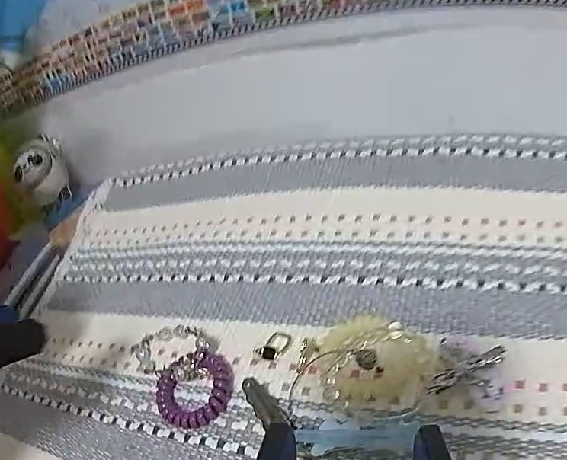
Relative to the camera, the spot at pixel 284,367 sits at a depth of 265 mm.
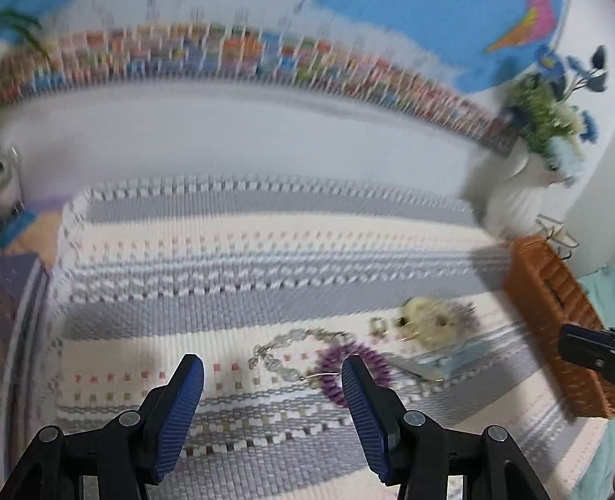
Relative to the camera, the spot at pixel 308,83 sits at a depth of 276 mm.
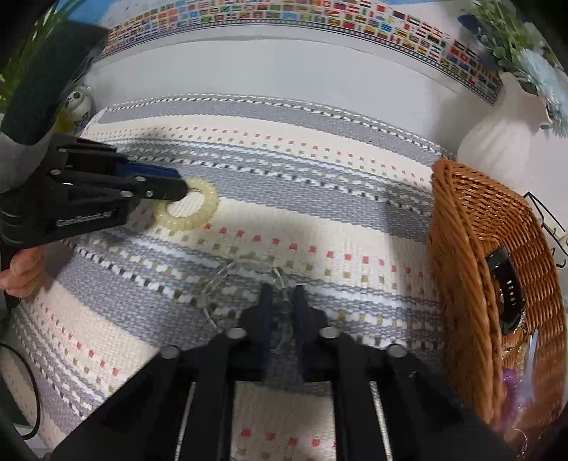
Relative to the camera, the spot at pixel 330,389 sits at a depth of 98 mm.
